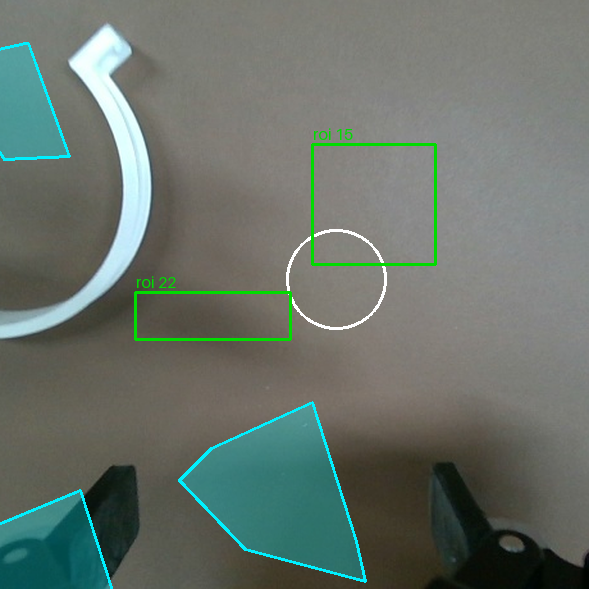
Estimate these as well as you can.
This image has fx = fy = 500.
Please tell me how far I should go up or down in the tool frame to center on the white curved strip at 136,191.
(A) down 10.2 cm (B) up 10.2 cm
(B)
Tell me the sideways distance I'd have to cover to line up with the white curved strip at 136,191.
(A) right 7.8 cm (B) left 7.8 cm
(B)
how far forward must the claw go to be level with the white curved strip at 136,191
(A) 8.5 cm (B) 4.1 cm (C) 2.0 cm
(A)
